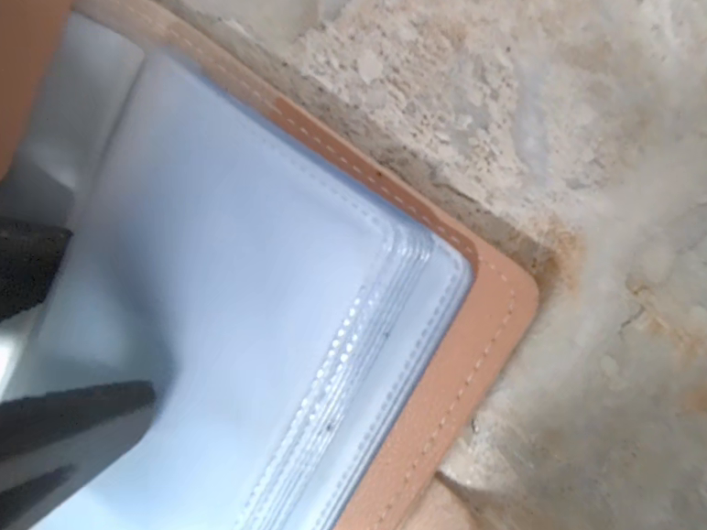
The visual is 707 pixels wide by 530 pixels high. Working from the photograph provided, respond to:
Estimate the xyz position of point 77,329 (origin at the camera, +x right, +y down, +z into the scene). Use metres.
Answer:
(-0.053, 0.012, 0.138)

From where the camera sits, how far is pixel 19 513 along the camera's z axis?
4.12 inches

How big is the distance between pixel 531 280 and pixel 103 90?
9.1 cm

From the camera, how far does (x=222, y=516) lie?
0.13 metres

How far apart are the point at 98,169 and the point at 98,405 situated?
0.151ft

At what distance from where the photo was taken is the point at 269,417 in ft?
0.41

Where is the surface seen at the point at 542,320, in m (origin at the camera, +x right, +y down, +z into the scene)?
(0.034, 0.009, 0.106)

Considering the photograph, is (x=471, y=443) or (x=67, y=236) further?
(x=67, y=236)

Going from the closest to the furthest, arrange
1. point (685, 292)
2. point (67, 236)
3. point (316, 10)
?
point (685, 292)
point (316, 10)
point (67, 236)

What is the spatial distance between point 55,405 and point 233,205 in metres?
0.04

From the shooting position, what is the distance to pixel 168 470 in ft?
0.44

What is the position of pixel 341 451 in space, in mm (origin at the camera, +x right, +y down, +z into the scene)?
(-1, 32, 120)

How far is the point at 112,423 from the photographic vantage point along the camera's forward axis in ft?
0.38

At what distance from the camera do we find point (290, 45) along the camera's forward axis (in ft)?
0.39

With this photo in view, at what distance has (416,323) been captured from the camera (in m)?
0.11

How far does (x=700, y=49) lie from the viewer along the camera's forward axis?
89 millimetres

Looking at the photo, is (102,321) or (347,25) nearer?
(347,25)

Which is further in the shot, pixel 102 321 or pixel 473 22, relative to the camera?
pixel 102 321

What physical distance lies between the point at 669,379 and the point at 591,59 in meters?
0.05

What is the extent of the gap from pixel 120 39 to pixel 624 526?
129mm

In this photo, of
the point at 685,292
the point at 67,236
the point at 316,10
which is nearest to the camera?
the point at 685,292

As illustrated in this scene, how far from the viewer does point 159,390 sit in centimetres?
13.2
